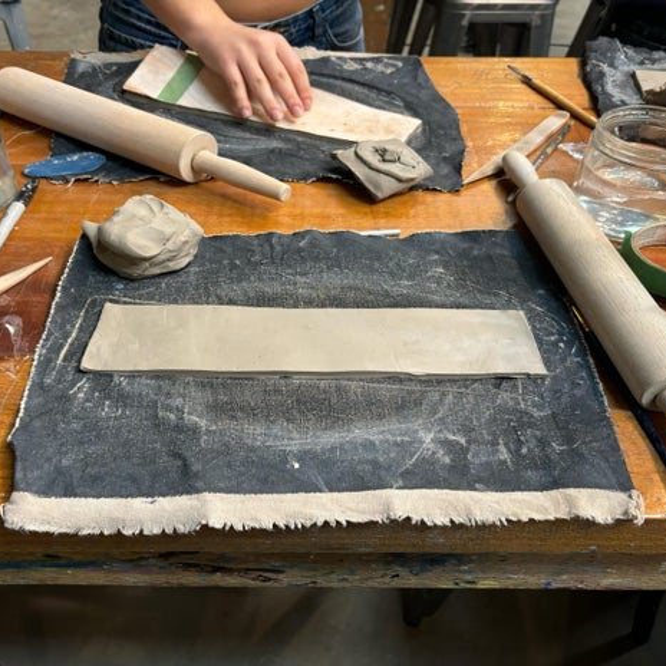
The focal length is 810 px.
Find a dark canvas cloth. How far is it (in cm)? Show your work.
Pixel: (322, 416)
Edge pixels: (20, 416), (602, 395)
Size in pixels = √((602 - 20)² + (416 - 395)²) = 582 px
Real size ≈ 37.1 cm
Distance = focal length × real size / size in pixels = 810 × 37.1 / 582 = 51.6 cm
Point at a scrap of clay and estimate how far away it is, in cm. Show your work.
Pixel: (313, 342)
Edge pixels: (89, 342), (533, 342)
Size in pixels = 533 - 89 = 444 px
Real size ≈ 30.8 cm
Distance = focal length × real size / size in pixels = 810 × 30.8 / 444 = 56.2 cm
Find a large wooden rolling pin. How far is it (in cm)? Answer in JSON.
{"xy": [114, 127], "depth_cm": 73.8}
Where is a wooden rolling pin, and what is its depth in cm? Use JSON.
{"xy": [627, 322], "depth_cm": 53.9}
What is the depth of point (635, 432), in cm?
51.9
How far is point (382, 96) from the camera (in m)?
0.858
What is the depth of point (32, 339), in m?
0.575
